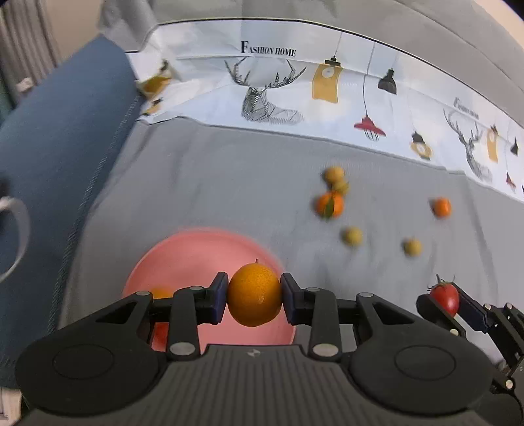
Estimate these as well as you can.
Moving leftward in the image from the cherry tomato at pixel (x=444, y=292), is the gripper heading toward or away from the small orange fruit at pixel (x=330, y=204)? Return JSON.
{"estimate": "toward"}
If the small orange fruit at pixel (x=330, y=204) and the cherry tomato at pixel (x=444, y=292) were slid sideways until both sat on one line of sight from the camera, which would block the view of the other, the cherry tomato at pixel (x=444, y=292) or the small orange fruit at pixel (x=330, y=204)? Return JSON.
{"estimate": "the cherry tomato"}
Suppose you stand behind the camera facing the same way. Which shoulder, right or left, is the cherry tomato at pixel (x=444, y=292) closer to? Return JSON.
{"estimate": "right"}
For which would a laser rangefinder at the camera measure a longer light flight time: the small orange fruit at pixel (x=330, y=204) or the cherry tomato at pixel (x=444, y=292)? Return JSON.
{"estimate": "the small orange fruit"}
